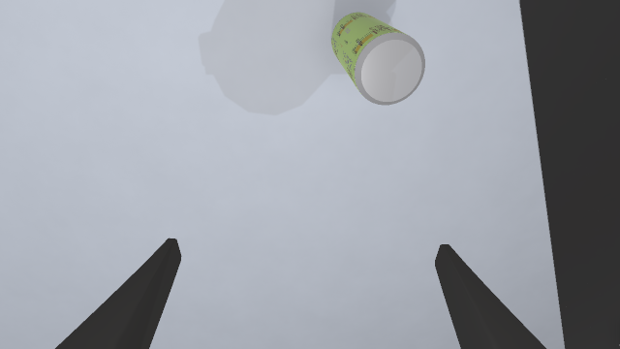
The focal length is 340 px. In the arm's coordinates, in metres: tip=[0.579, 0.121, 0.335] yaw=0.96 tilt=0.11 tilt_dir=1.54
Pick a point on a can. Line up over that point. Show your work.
Can: at (378, 58)
Spot straight below the gripper: (286, 52)
Error right in the picture ≈ 0.062 m
Error up in the picture ≈ 0.023 m
Picture right, in the arm's axes = (cos(yaw), sin(yaw)) = (cos(0.96), sin(0.96)) = (0.574, 0.819)
Picture up, in the arm's axes = (-sin(yaw), cos(yaw)) = (-0.819, 0.574)
Move = error right * picture right + error up * picture up = 0.062 * (0.574, 0.819) + 0.023 * (-0.819, 0.574) = (0.017, 0.064) m
Goal = tip + move = (0.579, 0.121) + (0.017, 0.064) = (0.596, 0.185) m
Distance to move = sqrt(0.017^2 + 0.064^2) = 0.066 m
Lined up to begin with (within 0.02 m)? 0.066 >= 0.02, so no
